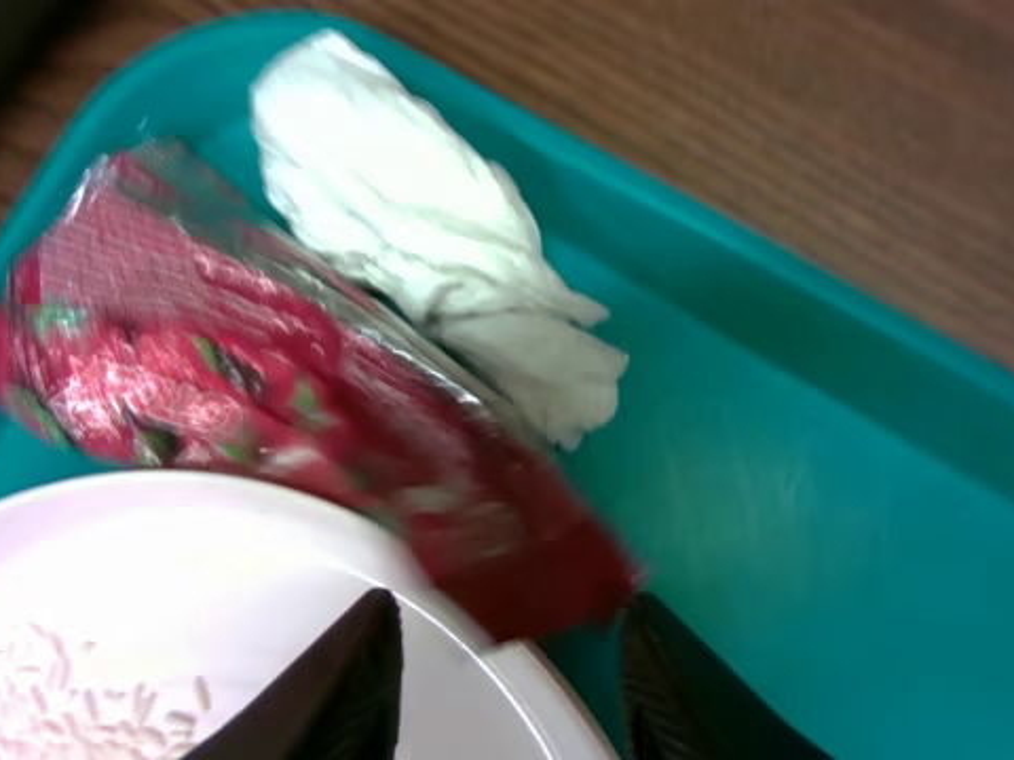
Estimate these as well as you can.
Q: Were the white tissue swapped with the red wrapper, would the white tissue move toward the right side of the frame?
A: no
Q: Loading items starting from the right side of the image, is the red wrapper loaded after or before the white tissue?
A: after
